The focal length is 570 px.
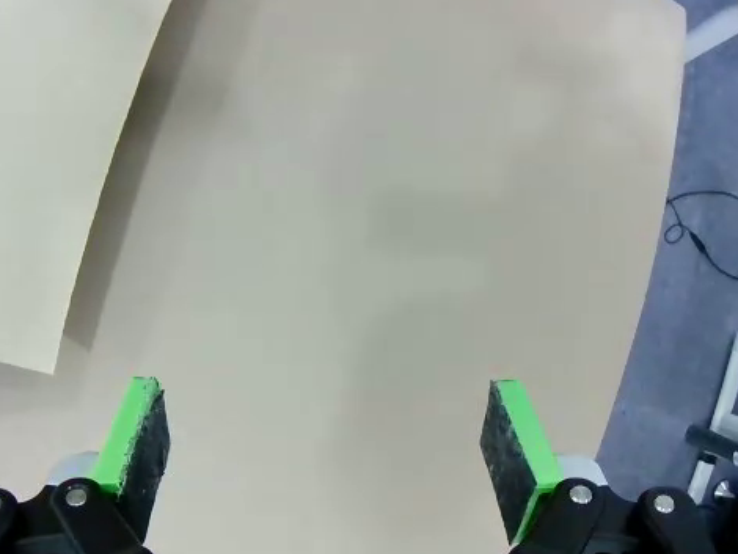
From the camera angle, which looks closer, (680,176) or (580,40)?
(580,40)

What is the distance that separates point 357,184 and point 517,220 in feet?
0.366

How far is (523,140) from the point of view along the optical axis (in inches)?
14.88

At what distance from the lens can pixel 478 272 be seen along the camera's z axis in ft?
1.229

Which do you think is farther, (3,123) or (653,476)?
(653,476)

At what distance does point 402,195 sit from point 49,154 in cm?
22.3

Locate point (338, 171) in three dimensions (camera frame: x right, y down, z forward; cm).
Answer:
(-2.0, -6.8, 36.4)

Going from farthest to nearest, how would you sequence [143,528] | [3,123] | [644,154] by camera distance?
1. [644,154]
2. [3,123]
3. [143,528]

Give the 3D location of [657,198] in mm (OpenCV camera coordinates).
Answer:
(218, -57, 390)

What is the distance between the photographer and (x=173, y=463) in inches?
13.94

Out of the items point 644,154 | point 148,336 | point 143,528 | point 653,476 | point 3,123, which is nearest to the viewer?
point 143,528

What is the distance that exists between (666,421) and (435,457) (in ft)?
4.009

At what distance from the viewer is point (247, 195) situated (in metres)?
0.358

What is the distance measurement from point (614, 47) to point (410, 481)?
0.353 metres

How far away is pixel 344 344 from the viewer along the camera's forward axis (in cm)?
36.5

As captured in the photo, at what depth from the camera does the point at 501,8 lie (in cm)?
37.7

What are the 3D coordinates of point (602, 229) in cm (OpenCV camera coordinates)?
(16.8, -3.2, 38.5)

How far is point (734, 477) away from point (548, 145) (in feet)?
4.864

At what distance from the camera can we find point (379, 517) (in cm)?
36.9

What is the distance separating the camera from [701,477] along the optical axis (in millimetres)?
1295

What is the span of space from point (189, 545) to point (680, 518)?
1.164 feet

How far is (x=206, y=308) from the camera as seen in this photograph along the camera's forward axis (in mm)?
356
